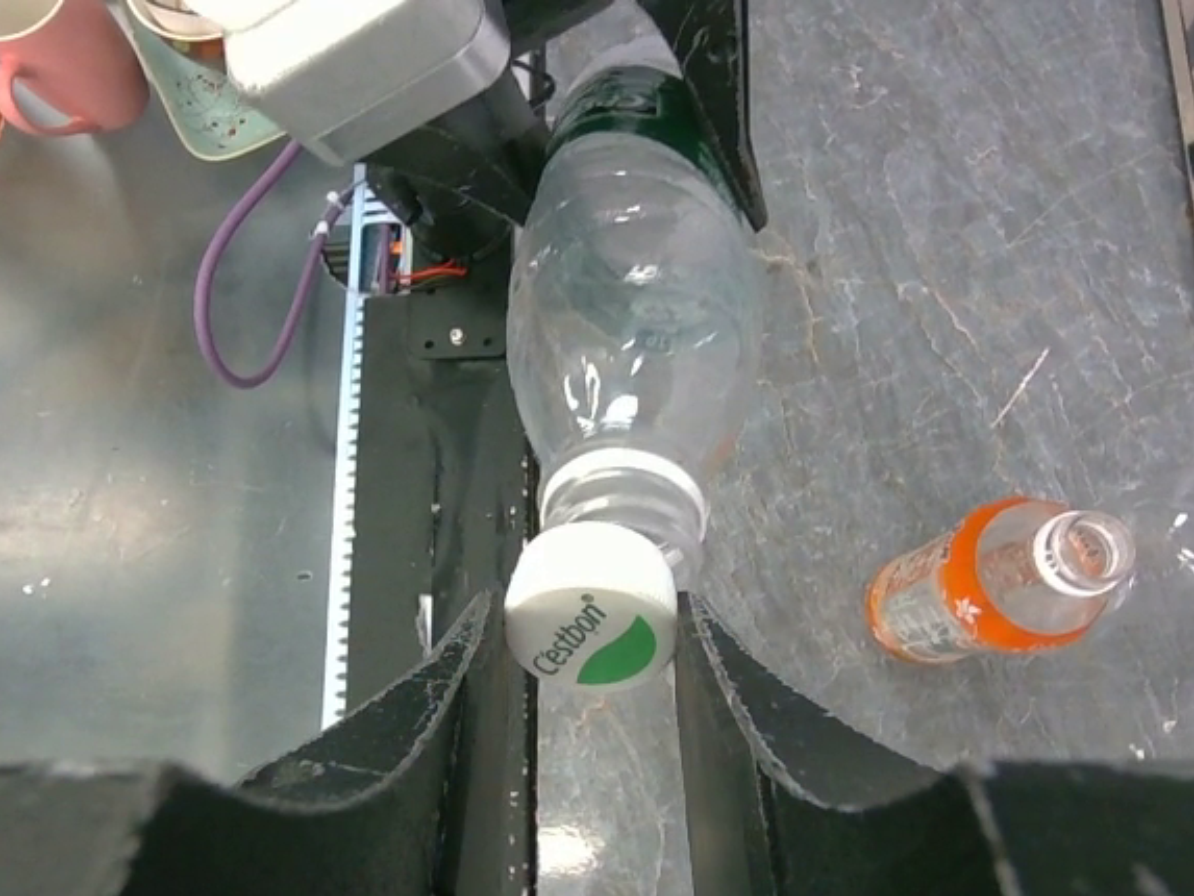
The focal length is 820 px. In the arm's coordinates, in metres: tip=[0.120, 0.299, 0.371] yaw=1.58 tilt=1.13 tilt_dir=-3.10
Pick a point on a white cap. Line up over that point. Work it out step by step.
White cap: at (590, 607)
Spot straight below the gripper: (596, 615)
Error right in the image ≈ 0.001 m
Error up in the image ≈ -0.001 m
Image right, in the arm's axes = (cos(yaw), sin(yaw)) = (cos(1.58), sin(1.58)) = (-0.009, 1.000)
Image up, in the arm's axes = (-sin(yaw), cos(yaw)) = (-1.000, -0.009)
Move = error right × image right + error up × image up = 0.001 × (-0.009, 1.000) + (-0.001) × (-1.000, -0.009) = (0.001, 0.001) m
Goal = tip + move = (0.120, 0.299) + (0.001, 0.001) = (0.121, 0.300) m
Distance to move = √(0.001² + 0.001²) = 0.001 m
Lined up before moving (within 0.02 m)? 0.001 < 0.02, so yes
